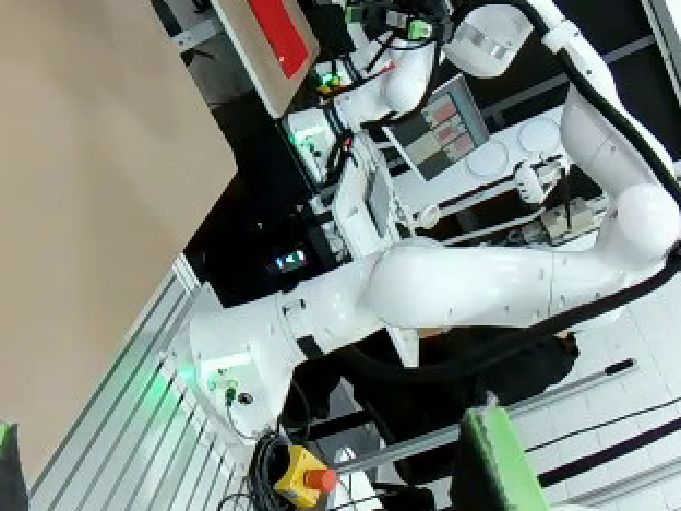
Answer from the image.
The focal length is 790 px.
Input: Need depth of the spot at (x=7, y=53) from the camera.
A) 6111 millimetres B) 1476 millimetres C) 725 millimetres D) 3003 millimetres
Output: C
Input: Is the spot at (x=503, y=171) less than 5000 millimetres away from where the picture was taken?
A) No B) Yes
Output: B
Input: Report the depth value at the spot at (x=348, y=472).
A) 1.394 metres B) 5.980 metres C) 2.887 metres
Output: A
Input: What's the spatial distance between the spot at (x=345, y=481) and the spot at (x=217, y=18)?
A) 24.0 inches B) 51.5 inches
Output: B
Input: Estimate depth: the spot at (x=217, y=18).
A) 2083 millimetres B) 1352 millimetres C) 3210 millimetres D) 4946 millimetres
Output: A
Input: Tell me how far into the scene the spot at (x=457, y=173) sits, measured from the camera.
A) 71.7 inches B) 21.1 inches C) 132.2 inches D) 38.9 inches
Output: C
